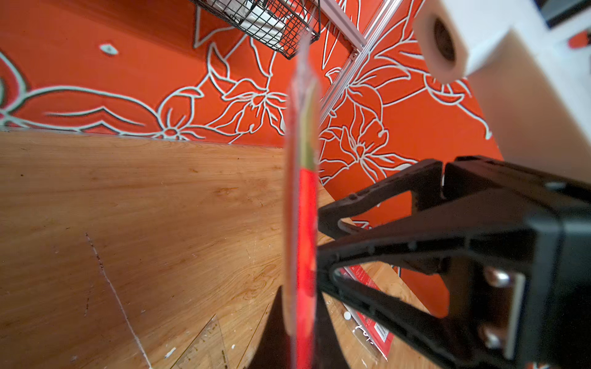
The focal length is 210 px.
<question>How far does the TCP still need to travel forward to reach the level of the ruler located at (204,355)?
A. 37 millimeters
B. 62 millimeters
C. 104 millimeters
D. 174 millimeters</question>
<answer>B.</answer>
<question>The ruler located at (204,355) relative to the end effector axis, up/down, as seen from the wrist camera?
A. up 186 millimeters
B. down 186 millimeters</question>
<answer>B.</answer>
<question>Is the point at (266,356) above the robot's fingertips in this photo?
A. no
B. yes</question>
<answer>A.</answer>
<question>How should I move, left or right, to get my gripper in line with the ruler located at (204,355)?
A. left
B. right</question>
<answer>A.</answer>
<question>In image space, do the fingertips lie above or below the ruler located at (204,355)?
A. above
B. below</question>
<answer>A.</answer>
